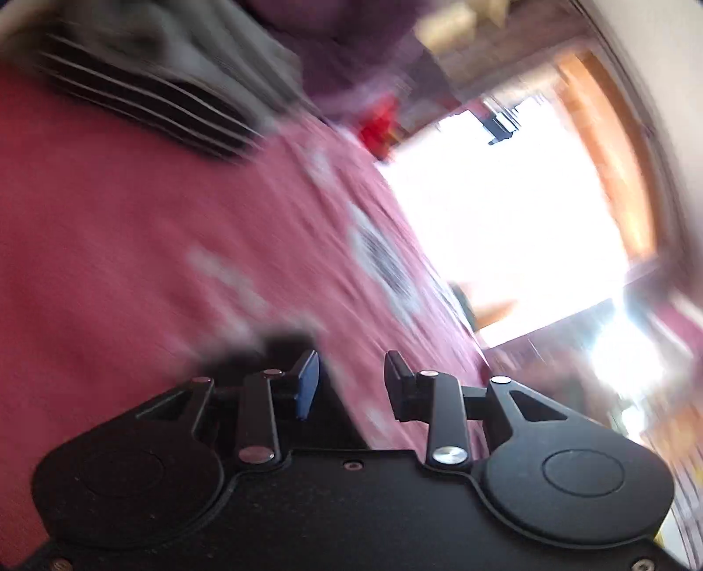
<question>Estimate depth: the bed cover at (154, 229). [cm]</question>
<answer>~16.4 centimetres</answer>
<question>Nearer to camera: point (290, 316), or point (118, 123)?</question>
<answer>Point (118, 123)</answer>
